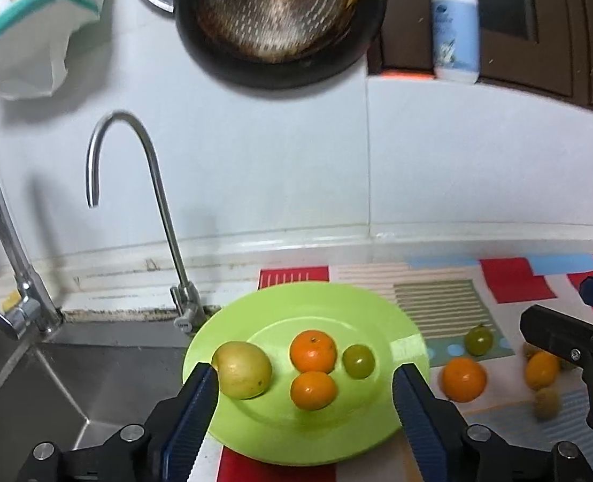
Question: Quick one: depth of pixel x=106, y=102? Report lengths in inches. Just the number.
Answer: 13.7

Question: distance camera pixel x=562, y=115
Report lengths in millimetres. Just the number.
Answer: 319

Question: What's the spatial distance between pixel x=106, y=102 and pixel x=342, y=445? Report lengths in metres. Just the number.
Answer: 0.453

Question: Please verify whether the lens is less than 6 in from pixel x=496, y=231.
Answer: No

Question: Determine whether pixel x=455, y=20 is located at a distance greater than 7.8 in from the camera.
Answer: Yes

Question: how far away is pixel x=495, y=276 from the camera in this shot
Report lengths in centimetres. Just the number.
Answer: 37.0

